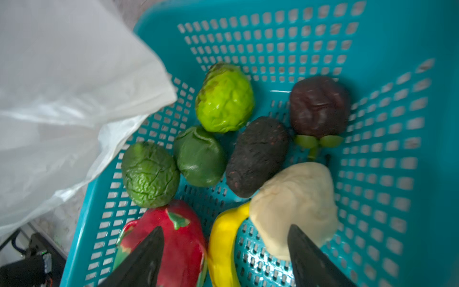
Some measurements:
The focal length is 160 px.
Operator: Turning the photo 90 degrees so its right edge becomes the bottom, would the dark red-speckled fruit at column 319, row 97 be above or below the gripper?
(A) below (B) above
Robot: A
Operator: Which way would you flick the dark red-speckled fruit at column 319, row 97, left or right from the camera's view, to shrink its gap to the light green fruit at column 225, row 100?
(A) left (B) right
Robot: A
